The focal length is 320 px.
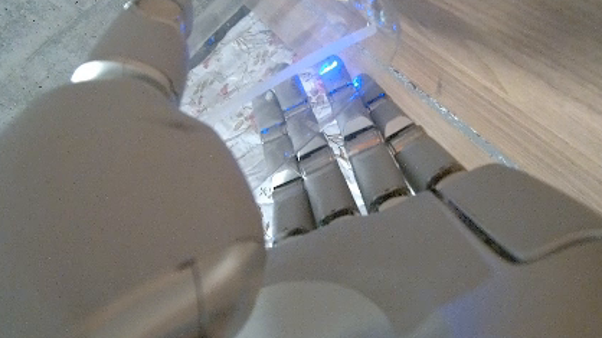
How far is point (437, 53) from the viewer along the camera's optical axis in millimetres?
211

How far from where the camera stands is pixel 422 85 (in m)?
0.265

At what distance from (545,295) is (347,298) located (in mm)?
33

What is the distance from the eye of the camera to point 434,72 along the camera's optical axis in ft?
0.761

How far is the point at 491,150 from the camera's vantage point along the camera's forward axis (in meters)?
0.242

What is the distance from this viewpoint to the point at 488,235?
0.063m

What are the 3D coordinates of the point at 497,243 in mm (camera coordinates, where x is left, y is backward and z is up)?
(-38, -61, -13)

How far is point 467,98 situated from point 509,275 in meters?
0.195

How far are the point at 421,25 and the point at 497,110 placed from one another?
71 mm

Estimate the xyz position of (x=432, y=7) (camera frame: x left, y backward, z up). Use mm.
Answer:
(-78, -179, 88)

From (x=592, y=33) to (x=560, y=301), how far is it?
11.2 centimetres

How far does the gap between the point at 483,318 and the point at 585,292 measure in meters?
0.017

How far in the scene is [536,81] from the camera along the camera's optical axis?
149 millimetres

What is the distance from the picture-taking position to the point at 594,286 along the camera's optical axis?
50mm

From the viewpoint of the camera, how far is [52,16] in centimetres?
73.0

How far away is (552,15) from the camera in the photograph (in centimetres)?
11.7

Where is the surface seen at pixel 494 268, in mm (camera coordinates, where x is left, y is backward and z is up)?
(-35, -57, -16)
